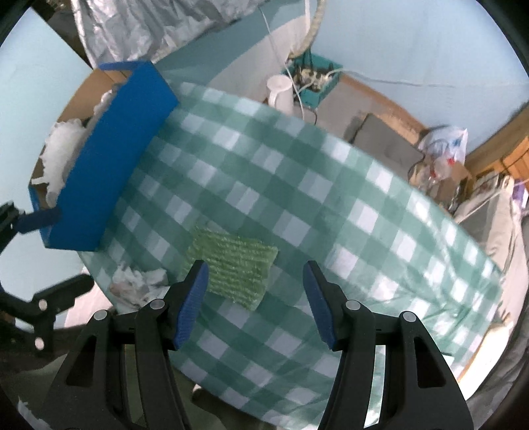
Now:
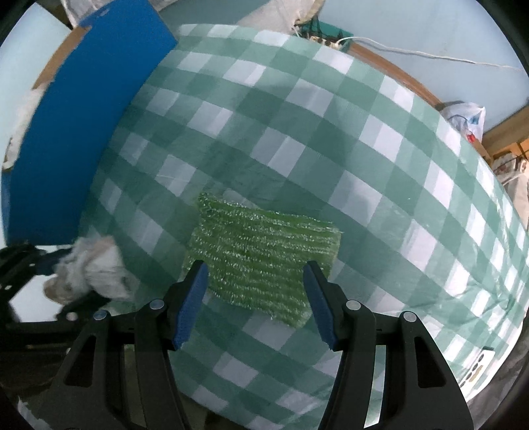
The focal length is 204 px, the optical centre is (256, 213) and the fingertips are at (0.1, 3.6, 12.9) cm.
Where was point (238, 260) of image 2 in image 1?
[214, 264]
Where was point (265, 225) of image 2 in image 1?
[231, 244]
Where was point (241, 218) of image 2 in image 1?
[216, 239]
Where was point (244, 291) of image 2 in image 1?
[218, 284]
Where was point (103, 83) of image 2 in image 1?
[126, 136]
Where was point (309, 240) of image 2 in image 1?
[256, 253]
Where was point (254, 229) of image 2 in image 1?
[224, 246]
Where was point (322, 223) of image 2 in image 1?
[265, 244]
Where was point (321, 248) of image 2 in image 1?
[263, 259]
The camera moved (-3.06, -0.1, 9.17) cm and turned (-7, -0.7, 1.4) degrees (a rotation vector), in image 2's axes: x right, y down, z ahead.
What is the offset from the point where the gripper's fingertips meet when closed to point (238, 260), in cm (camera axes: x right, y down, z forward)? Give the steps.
In image 1: (214, 264)
Lens distortion: too large to triangulate
Estimated depth ≈ 13.5 cm
Right of the camera = (x − centre x) × depth ÷ focal length = (238 − 256) × 13.5 ÷ 204 = -1.2 cm
Down from the camera = (y − centre y) × depth ÷ focal length = (260 − 213) × 13.5 ÷ 204 = 3.1 cm
Offset = (right, down, depth) − fingertips = (-1.2, 3.1, 13.5) − (0.1, 3.6, 12.9) = (-1.3, -0.5, 0.6) cm
Between the fingers? maybe
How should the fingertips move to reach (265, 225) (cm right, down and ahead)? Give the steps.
In image 1: (231, 244)
Lens distortion: small
Without the rotation = (231, 244) rotated by (7, 0.7, -1.4) degrees = (234, 219)
Parallax in x = 234 − 265 = -31 px
Pixels from centre = 234 − 256 = -22 px
Depth = (focal length × move right − pixels from centre × move ahead) ÷ parallax = (204 × (-3.06) − (-22) × 9.17) ÷ (-31) = (-624.24 − (-201.74)) ÷ (-31) = -422.5 ÷ (-31) = 13.6 cm
Right of the camera = (x − centre x) × depth ÷ focal length = (265 − 256) × 13.6 ÷ 204 = 0.6 cm
Down from the camera = (y − centre y) × depth ÷ focal length = (225 − 213) × 13.6 ÷ 204 = 0.8 cm
Offset = (right, down, depth) − fingertips = (0.6, 0.8, 13.6) − (0.1, 3.6, 12.9) = (0.5, -2.8, 0.7) cm
Between the fingers? no
